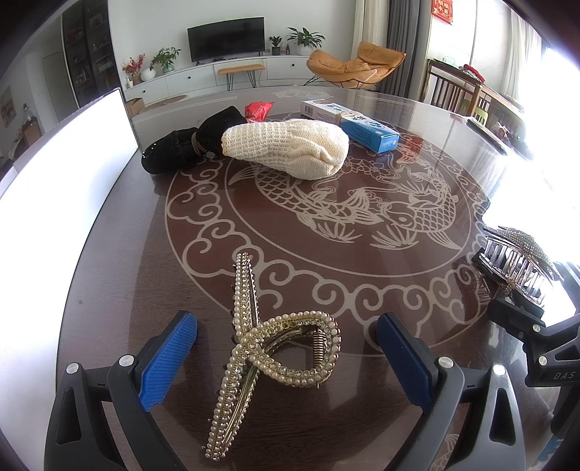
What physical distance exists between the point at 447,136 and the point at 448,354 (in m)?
0.389

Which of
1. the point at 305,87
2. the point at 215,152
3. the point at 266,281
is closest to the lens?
the point at 266,281

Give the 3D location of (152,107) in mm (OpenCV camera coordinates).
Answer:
(-1524, -1657, 1831)

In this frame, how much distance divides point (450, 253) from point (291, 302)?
0.130 metres

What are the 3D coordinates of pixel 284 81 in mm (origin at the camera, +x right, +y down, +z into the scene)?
(-7, -1967, 2040)

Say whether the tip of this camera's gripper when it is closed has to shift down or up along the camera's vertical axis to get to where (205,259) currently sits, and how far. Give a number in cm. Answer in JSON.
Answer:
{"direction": "up", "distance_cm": 2.9}

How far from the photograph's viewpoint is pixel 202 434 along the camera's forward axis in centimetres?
7.8

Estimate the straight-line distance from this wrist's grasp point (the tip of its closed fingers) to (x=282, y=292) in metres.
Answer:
0.012

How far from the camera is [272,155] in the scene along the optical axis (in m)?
0.158

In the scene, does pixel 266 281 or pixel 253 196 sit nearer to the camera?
pixel 266 281

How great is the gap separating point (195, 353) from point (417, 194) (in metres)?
0.218

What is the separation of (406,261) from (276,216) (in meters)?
0.098

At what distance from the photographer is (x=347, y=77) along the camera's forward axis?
4.306ft

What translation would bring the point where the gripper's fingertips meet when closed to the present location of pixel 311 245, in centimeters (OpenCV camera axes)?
(1.7, -3.8, 1.4)

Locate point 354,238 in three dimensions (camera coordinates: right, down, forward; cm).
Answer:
(4.8, -0.9, 14.8)

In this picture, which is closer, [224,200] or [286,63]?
[224,200]

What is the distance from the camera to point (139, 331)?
108 mm

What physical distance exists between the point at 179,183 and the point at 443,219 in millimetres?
244

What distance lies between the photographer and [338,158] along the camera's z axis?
15.8 cm

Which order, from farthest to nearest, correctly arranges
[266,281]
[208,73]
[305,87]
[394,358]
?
[208,73]
[305,87]
[266,281]
[394,358]

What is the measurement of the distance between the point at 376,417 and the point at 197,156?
251mm

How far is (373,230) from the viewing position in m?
0.152

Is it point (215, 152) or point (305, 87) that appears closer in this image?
point (215, 152)

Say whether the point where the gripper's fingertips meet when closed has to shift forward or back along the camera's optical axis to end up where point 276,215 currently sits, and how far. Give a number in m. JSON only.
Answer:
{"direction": "forward", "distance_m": 0.029}

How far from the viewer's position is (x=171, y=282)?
0.128 m

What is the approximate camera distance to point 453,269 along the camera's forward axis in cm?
13.3

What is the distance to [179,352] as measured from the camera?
88 mm
